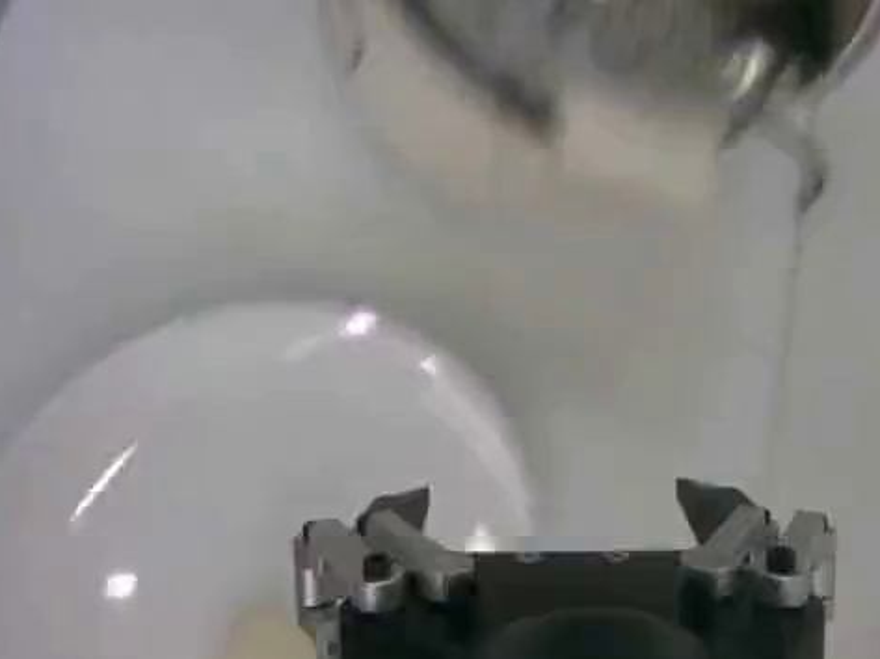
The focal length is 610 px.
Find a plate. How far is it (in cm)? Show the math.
Position in the image: (211, 484)
Edges: (132, 343), (256, 601)
Span in the image = √((256 − 132)² + (601 − 343)²) = 286 px
Real span ≈ 16.4 cm
Distance from the camera = focal length × real span / span in the image = 610 × 16.4 / 286 = 35.0 cm
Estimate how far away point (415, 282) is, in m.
0.415
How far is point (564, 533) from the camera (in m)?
0.446
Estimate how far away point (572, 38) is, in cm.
24.6
